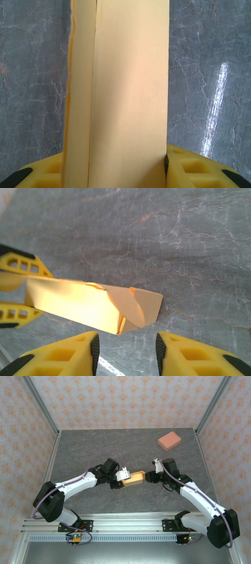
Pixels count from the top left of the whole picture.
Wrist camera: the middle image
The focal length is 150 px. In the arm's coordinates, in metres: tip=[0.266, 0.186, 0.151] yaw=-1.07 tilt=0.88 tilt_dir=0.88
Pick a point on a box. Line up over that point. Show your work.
Box: pixel (78, 303)
Spot straight below the gripper: (167, 336)
Error right in the picture ≈ -0.065 m
Error up in the picture ≈ 0.031 m
Picture right, in the arm's axes = (cos(yaw), sin(yaw)) = (cos(-1.07), sin(-1.07)) = (0.480, -0.877)
Picture up, in the arm's axes = (-sin(yaw), cos(yaw)) = (0.877, 0.480)
Move = error right * picture right + error up * picture up = -0.065 * (0.480, -0.877) + 0.031 * (0.877, 0.480) = (-0.004, 0.072) m
Goal = tip + move = (0.266, 0.186) + (-0.004, 0.072) = (0.262, 0.258) m
Distance to move = sqrt((-0.004)^2 + 0.072^2) = 0.072 m
Lined up already (within 0.02 m)? 0.072 >= 0.02, so no
